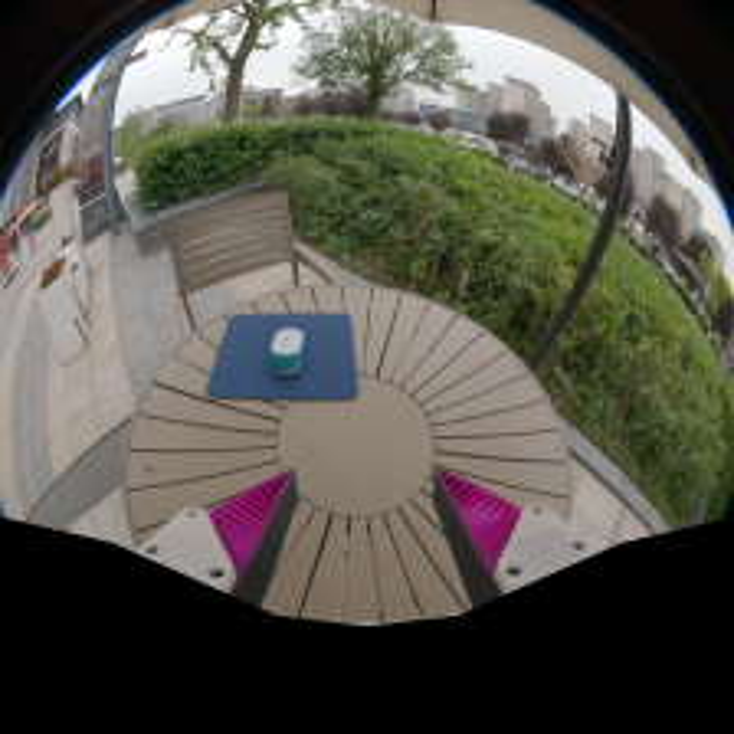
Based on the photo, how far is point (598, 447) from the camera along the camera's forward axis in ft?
4.176

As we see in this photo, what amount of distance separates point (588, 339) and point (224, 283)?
2.343 m

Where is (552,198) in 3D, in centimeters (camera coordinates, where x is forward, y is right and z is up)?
(197.7, 180.3, 163.7)

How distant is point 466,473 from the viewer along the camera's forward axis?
1.286ft

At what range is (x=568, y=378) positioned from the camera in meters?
1.316

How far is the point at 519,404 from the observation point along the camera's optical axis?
1.600 feet

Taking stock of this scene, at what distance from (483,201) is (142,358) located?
2443 mm

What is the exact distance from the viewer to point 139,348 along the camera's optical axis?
1.338 metres

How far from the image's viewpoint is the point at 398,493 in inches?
14.32

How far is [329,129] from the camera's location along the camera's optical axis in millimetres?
2580

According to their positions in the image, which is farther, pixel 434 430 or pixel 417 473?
pixel 434 430

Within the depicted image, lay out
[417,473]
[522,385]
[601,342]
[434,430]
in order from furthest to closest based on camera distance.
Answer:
1. [601,342]
2. [522,385]
3. [434,430]
4. [417,473]

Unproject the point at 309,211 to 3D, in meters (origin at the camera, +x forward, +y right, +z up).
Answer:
(2.163, -0.493, 1.318)

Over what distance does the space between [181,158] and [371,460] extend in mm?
3264

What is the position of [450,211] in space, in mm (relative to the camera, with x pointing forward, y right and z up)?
(1621, 541, 1007)

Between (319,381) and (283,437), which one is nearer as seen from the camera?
(283,437)

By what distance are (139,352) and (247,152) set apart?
8.172 feet

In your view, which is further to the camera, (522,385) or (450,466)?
(522,385)

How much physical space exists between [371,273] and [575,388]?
5.219 feet

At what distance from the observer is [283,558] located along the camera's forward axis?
0.284m

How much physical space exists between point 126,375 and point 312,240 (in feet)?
5.839

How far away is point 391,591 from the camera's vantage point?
0.271 m

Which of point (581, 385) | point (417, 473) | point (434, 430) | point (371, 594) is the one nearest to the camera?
point (371, 594)
